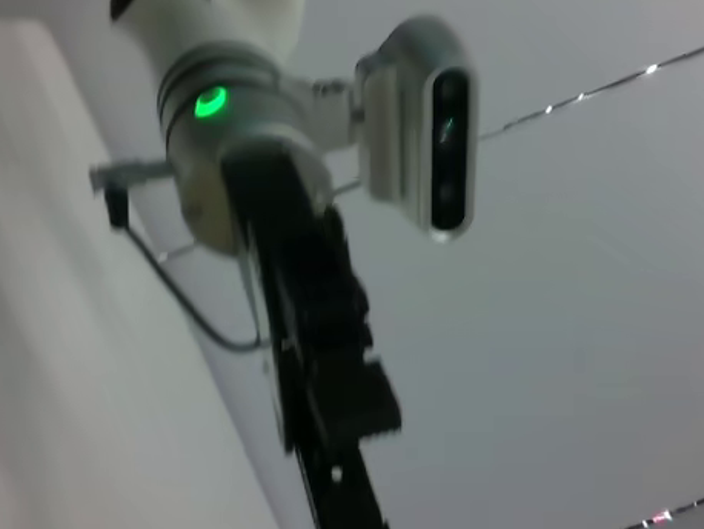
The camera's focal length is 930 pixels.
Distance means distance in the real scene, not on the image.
spatial distance the spot at pixel x=464, y=429 to the spot at pixel x=566, y=122:
295mm.
viewer distance to the spot at pixel x=464, y=429:
858mm.
distance the spot at pixel x=643, y=395 to the spot at pixel x=252, y=503:
368mm.
